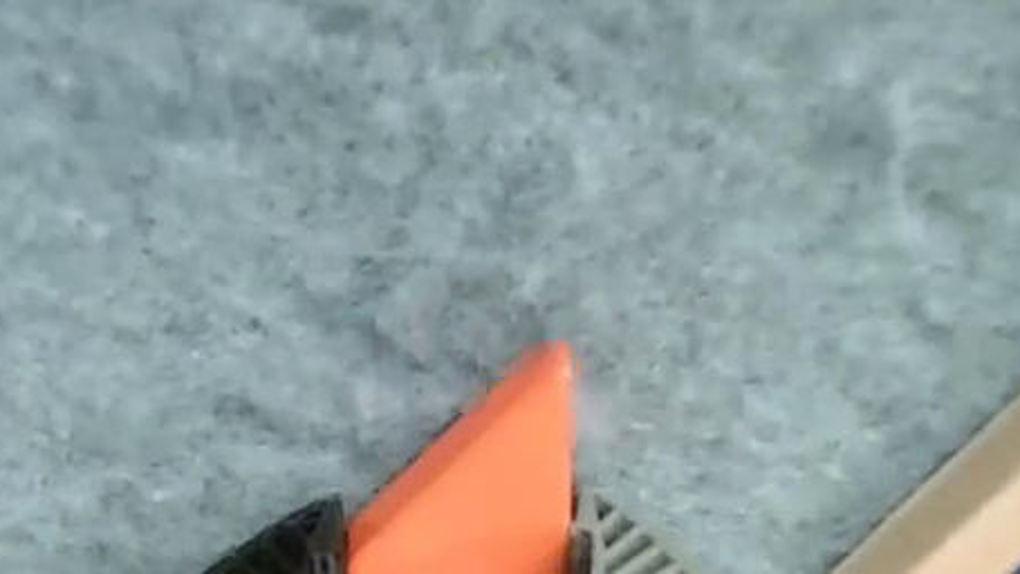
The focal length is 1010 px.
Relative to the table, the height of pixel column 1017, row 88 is 0.000 metres.
